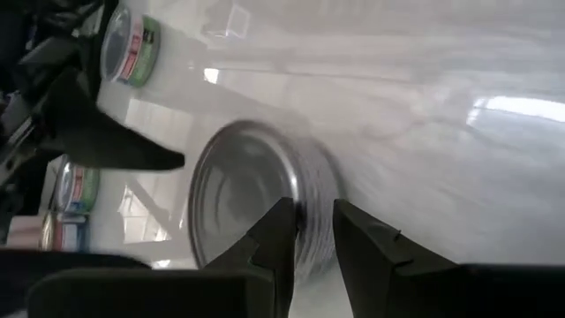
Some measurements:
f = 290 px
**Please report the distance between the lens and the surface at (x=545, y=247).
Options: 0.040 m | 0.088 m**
0.088 m

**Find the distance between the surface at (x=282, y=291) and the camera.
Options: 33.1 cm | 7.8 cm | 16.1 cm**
7.8 cm

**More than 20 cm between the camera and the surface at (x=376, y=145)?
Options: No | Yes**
No

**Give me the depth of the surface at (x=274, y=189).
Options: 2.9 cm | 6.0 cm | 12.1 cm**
12.1 cm

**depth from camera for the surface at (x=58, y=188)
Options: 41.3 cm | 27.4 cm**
41.3 cm

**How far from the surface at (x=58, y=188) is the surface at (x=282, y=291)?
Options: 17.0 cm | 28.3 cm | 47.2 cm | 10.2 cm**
47.2 cm

